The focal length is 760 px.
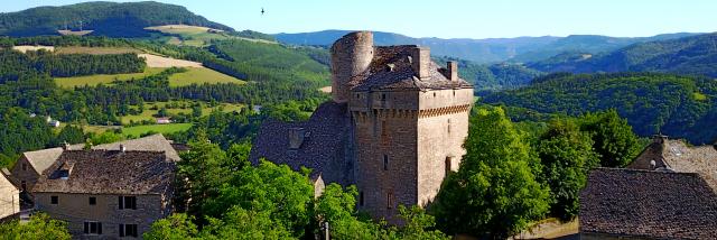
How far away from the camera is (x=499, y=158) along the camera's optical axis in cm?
5897

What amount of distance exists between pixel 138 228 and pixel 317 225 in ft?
51.8

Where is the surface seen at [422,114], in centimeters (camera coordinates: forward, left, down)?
(5850, -499, -39)

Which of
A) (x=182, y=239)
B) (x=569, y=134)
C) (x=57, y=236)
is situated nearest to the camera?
(x=182, y=239)

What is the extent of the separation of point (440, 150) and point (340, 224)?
13076mm

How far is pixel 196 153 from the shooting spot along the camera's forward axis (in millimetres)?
60719

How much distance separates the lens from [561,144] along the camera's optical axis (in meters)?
70.5

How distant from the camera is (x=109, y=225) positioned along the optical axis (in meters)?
62.7

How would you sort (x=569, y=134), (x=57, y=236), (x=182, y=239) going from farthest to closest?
1. (x=569, y=134)
2. (x=57, y=236)
3. (x=182, y=239)

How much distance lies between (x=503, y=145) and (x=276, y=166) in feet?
58.5

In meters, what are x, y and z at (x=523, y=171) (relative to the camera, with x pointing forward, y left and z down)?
(58.31, -12.76, 3.94)

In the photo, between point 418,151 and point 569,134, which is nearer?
point 418,151

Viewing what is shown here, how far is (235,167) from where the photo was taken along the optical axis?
6531 centimetres

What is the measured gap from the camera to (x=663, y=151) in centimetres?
6350

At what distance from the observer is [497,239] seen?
60500 millimetres

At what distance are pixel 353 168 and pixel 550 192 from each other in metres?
18.1

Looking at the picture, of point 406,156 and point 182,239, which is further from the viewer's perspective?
point 406,156

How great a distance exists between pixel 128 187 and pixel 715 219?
1724 inches

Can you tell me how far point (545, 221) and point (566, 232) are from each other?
2514mm

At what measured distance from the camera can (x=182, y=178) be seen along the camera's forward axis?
6197 centimetres

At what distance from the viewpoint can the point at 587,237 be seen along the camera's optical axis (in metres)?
47.8

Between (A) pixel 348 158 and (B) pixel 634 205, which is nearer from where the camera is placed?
(B) pixel 634 205

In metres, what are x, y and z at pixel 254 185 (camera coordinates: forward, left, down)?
(55.53, 7.62, 4.82)
